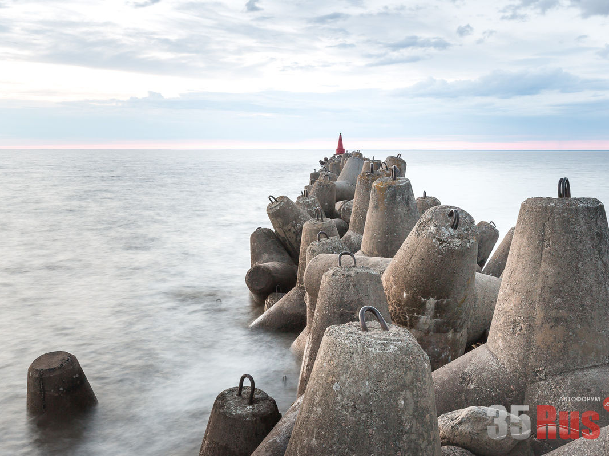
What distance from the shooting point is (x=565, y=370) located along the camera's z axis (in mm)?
2893

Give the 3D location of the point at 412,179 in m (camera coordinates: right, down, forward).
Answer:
(6.95, -3.11, 34.36)

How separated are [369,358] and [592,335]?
4.96 feet

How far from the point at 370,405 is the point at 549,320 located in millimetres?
1371

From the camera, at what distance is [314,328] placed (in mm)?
3689

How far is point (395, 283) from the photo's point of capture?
4.02m

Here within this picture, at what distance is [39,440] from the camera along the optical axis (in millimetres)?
4520

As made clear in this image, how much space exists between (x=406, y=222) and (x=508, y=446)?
3.33 m

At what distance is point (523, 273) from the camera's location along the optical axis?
2980 mm

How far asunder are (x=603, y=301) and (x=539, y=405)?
66 cm

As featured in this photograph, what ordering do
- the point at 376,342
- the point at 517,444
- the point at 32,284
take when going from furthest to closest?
the point at 32,284
the point at 517,444
the point at 376,342

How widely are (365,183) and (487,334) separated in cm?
322

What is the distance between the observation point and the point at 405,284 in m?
3.93

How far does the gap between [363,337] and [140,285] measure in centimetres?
904

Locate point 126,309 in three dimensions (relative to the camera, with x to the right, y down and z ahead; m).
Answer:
(-2.99, 1.37, 8.80)

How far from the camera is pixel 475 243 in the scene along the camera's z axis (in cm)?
377

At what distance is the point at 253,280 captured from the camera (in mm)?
7549

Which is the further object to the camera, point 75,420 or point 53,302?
point 53,302

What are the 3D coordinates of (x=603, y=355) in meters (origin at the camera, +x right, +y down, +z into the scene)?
(1.60, 0.68, 2.87)

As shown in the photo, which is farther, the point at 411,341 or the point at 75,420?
the point at 75,420

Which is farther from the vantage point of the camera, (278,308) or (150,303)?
(150,303)

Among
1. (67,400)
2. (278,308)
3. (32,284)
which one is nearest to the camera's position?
(67,400)

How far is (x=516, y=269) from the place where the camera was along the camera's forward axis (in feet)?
9.91
